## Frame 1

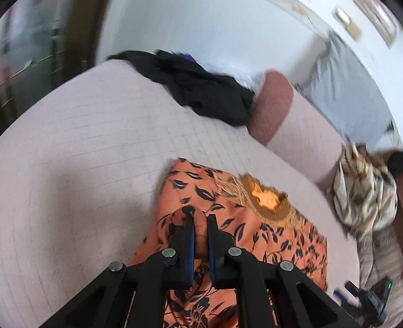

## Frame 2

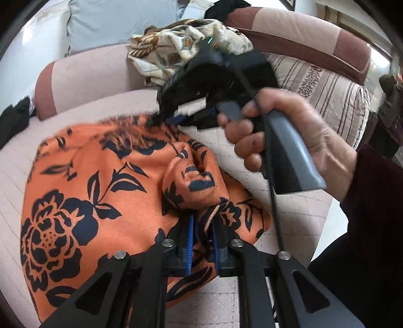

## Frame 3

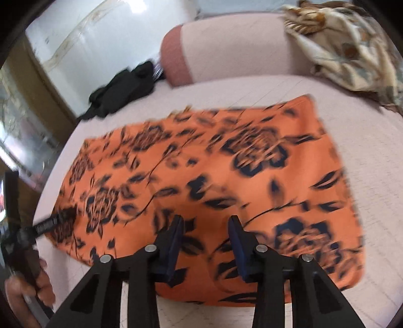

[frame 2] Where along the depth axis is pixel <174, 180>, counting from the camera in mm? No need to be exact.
101 millimeters
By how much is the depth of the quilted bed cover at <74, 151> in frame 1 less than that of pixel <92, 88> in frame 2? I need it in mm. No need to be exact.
151 millimeters
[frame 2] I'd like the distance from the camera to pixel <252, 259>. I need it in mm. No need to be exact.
61 millimeters
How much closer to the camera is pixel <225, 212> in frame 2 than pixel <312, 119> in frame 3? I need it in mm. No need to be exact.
35 millimeters
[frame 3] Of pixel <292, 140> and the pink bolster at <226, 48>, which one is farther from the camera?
the pink bolster at <226, 48>
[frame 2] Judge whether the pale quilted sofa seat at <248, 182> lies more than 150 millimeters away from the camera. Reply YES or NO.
YES
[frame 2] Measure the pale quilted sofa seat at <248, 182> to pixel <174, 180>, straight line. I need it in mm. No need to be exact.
159 millimeters
